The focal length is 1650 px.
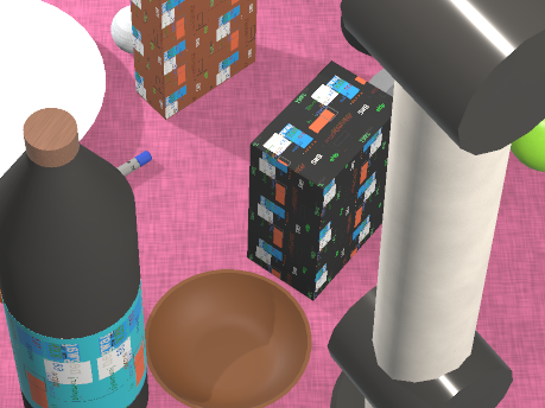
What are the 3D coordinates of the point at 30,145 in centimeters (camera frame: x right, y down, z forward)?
(-13.3, -3.2, 91.3)

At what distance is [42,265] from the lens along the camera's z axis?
956 millimetres

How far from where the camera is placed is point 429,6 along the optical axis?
0.76m

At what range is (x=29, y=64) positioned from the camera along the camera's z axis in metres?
1.34

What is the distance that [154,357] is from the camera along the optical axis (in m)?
1.17

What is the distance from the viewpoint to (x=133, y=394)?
1.12 metres

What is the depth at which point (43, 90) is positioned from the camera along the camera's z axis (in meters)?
1.32

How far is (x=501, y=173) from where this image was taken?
86.9cm

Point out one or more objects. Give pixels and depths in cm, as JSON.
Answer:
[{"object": "bowl", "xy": [227, 342], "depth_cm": 119.7}, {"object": "box", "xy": [318, 179], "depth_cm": 110.8}]

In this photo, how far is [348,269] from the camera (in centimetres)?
124.0
